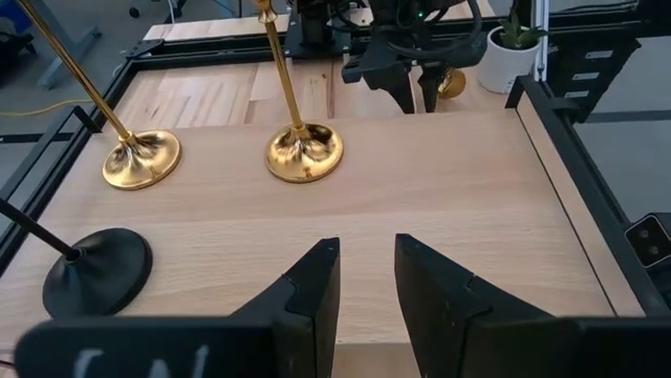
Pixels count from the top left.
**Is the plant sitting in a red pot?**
No, the pot is white.

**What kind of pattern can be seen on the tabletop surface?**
It has a light wood grain pattern.

**What's the z-distance of the gold candlesticks near [302, 147] from the camera? (in cm)**
27.9 cm.

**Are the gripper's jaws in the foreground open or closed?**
The gripper is open, with a gap between its two black jaws.

**What's the range from the camera to point [592, 236]? (in cm)**
22.1 cm.

